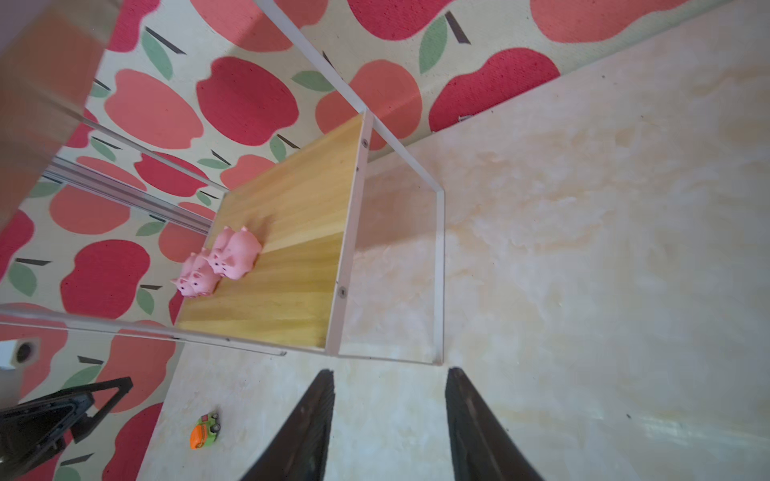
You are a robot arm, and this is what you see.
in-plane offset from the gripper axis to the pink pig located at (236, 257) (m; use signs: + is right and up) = -0.144, -0.052
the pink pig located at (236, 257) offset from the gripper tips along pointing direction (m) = 0.159
